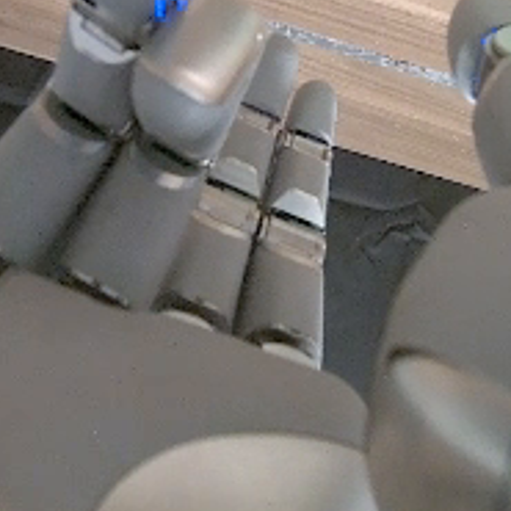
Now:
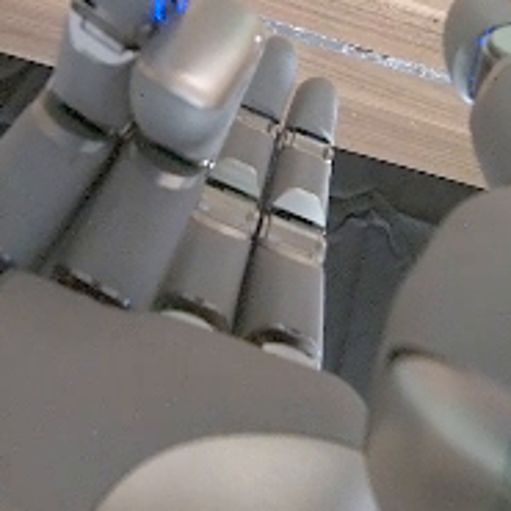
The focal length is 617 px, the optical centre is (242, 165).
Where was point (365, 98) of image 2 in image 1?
[409, 110]
